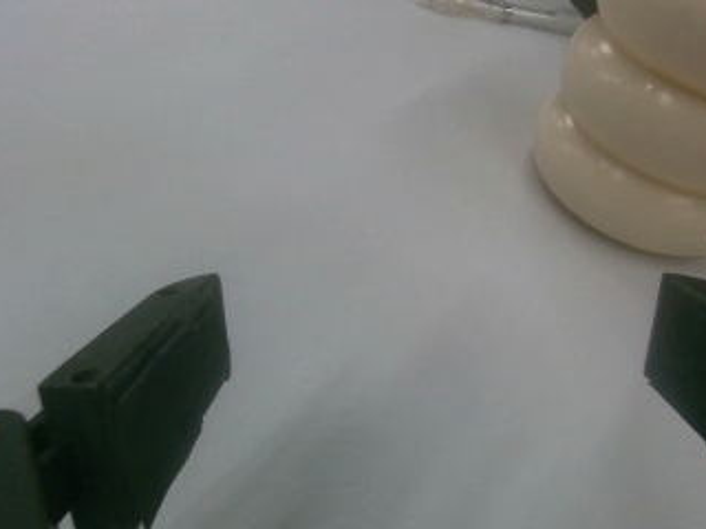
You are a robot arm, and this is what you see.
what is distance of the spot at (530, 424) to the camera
approx. 14.0 cm
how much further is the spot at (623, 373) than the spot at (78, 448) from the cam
approx. 9.1 cm
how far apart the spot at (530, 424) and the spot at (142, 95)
approx. 21.4 cm
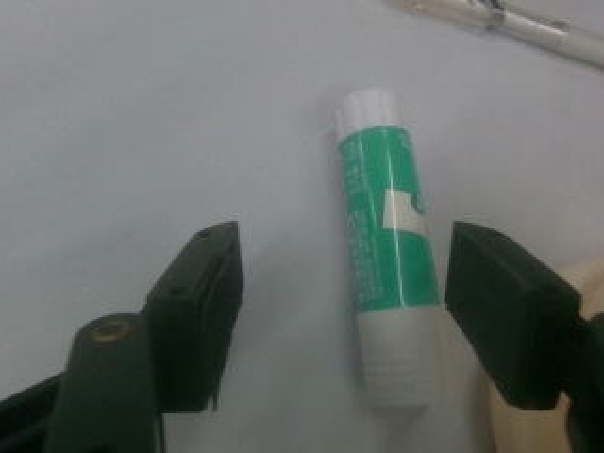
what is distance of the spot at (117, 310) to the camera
approx. 12.1 cm
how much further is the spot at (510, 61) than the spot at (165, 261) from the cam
approx. 5.5 cm
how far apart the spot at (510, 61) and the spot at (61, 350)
approx. 20.7 cm
